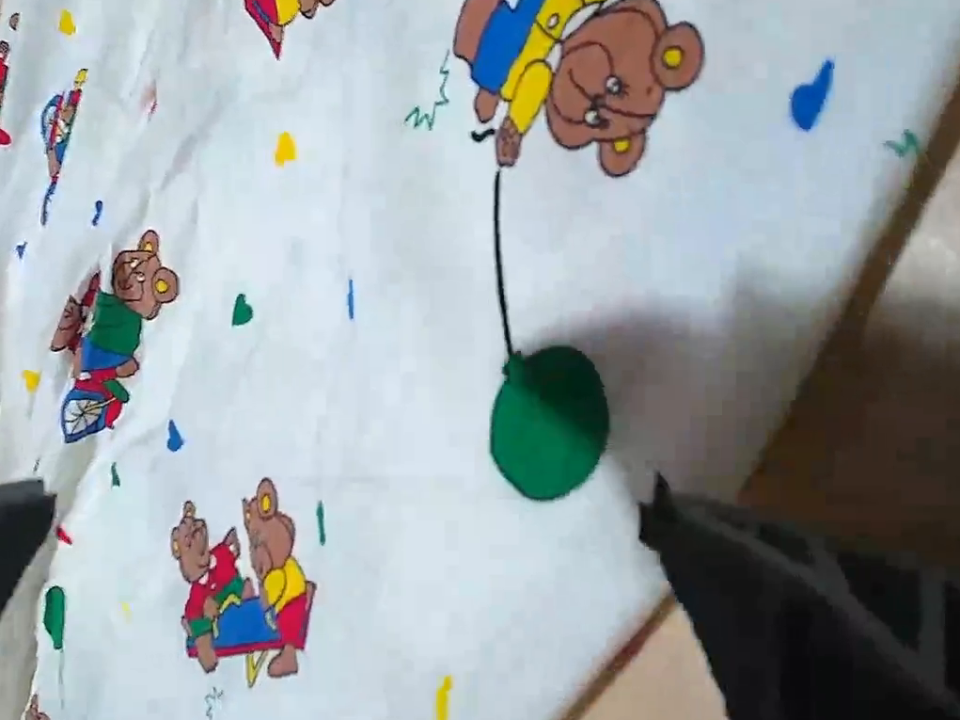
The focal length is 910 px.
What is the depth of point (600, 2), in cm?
14.6
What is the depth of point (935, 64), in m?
0.105
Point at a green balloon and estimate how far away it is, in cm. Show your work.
Pixel: (547, 408)
Edge pixels: (550, 347), (550, 500)
Apparent size = 500 - 347 = 153 px
Physical size ~ 2.6 cm
Distance = focal length * physical size / apparent size = 910 * 2.6 / 153 = 15.5 cm
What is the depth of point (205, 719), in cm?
24.7
